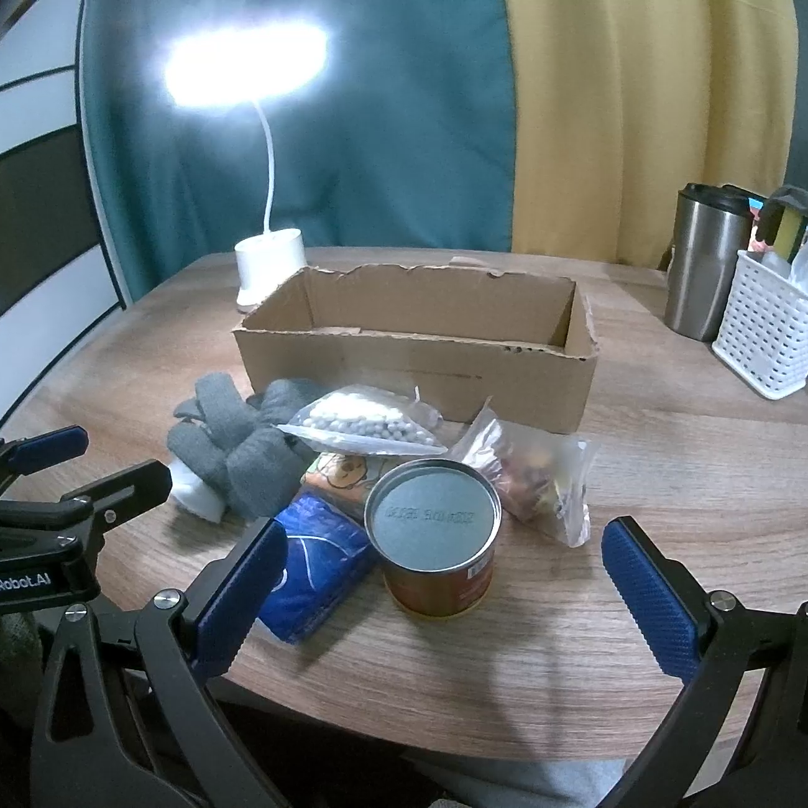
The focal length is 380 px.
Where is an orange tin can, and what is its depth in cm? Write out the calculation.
Location: (437, 535)
Opposite edges: (363, 524), (494, 547)
Span in pixels = sqrt((494 - 363)^2 + (547 - 524)^2) = 133 px
True span: about 4.9 cm
Depth = focal length * true span / span in pixels = 380 * 4.9 / 133 = 14.0 cm
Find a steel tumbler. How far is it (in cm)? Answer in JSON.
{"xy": [702, 261], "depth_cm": 30.4}
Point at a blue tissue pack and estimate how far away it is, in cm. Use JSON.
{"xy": [313, 578], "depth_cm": 15.4}
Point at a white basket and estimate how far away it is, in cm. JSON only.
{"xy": [767, 339], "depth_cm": 26.2}
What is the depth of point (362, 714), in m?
0.128
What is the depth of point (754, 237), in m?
0.267
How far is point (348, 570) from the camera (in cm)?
16.4
